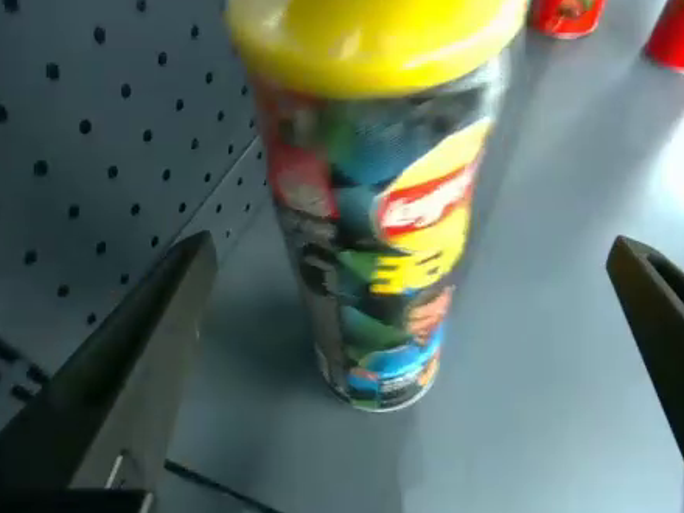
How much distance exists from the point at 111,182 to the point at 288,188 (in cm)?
12.5

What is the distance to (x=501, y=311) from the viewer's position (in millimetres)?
300

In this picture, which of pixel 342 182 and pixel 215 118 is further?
pixel 215 118

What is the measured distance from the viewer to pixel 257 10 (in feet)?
0.395

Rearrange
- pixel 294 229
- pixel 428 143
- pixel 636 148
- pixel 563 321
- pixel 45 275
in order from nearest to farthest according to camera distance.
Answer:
pixel 428 143, pixel 294 229, pixel 45 275, pixel 563 321, pixel 636 148

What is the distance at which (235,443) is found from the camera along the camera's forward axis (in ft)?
0.883

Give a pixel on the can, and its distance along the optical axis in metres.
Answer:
(378, 188), 0.141 metres

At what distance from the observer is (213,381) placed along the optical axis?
0.956 ft

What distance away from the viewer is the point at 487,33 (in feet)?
0.387

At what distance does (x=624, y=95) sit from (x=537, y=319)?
24.3cm

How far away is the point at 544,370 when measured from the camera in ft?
0.901

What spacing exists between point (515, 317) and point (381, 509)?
132 mm

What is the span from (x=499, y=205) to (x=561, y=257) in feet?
0.189

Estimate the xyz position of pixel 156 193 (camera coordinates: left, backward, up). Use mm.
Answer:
(94, -269, 32)

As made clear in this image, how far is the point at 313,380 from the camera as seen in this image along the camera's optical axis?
0.286 m

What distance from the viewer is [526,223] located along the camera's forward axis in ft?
1.117

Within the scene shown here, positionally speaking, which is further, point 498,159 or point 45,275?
point 498,159

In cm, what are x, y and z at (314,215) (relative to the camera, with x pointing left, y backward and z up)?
(0.8, -15.7, 1.2)
